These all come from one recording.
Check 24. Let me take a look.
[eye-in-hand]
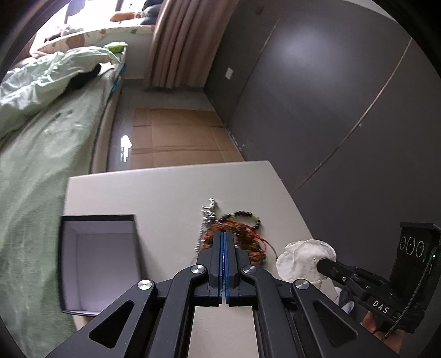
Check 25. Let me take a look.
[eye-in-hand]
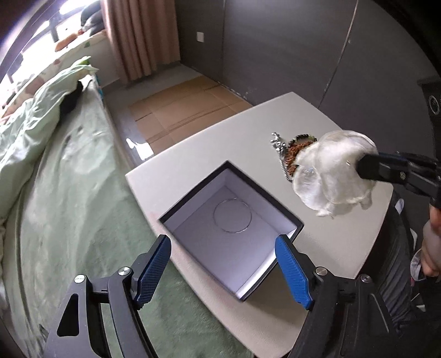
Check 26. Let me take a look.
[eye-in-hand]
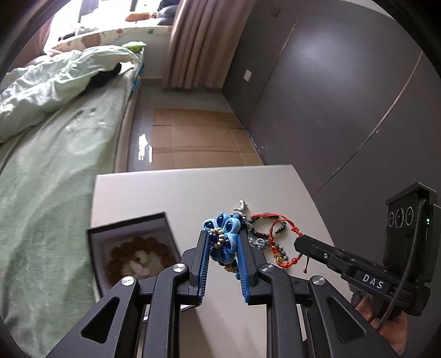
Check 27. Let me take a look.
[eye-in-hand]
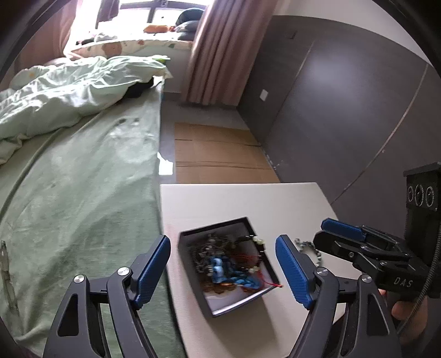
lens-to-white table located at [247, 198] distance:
13.9 inches
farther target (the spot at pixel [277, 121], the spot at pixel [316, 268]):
The spot at pixel [277, 121]
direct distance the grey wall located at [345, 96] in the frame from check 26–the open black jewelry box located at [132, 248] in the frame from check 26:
32.8 inches
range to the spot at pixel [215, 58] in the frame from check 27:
44.2 inches
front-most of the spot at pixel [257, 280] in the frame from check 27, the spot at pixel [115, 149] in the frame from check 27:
The spot at pixel [257, 280] in the frame from check 27
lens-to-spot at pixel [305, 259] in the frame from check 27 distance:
3.3 inches
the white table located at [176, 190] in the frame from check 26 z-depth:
11.0 inches
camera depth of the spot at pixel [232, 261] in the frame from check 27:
9.5 inches
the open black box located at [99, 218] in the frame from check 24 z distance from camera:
6.3 inches
